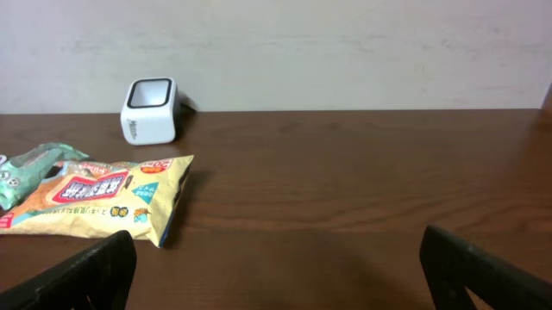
Coming at the scanner from the side opposite the gripper: is that from the left or right in the image?

Left

Is the pixel column number of the scanner lower than that of the image's centre column?

Yes

If the picture stays fixed, which way must the frame move to put the yellow snack bag at 94,196 in the centre, left or right?

Left

Could the gripper sweep through the whole left half of the photo and hit the part of the yellow snack bag at 94,196?

Yes

